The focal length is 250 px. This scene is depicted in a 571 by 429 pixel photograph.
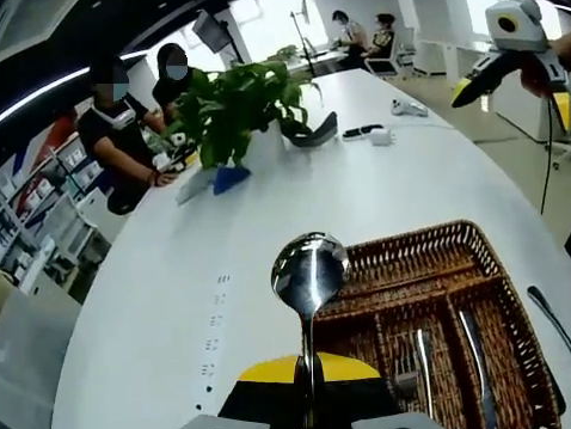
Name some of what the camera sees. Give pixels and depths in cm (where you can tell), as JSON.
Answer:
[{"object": "brown wicker cutlery tray", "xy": [455, 240], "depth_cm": 30.3}, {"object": "fork", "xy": [405, 381], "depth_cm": 19.1}, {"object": "long white table", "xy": [166, 313], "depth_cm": 41.8}, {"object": "knife", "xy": [477, 361]}, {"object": "potted green plant", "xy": [238, 104], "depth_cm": 51.3}, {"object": "steel spoon", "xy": [309, 271], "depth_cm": 13.9}]

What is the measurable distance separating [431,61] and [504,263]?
4.580 metres

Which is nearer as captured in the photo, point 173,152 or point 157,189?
point 157,189

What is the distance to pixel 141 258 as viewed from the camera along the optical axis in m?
0.611

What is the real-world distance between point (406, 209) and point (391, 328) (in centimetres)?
22.1

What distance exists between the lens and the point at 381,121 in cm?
71.2

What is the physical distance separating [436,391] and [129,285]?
0.670m

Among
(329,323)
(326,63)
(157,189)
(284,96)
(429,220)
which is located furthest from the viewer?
(326,63)

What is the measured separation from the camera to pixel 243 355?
30.5cm

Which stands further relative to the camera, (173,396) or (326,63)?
(326,63)

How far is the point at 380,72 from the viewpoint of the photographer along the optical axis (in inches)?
91.64

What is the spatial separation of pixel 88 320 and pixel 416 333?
0.779 meters

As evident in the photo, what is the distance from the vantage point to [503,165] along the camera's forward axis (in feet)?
4.434

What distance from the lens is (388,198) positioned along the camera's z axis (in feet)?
1.438

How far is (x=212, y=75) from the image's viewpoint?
57.8 centimetres

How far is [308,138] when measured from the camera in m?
0.678

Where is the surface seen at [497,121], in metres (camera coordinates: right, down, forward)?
(2.152, -1.081, 1.804)

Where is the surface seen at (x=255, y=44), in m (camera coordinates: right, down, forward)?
(-0.663, -3.523, 4.327)
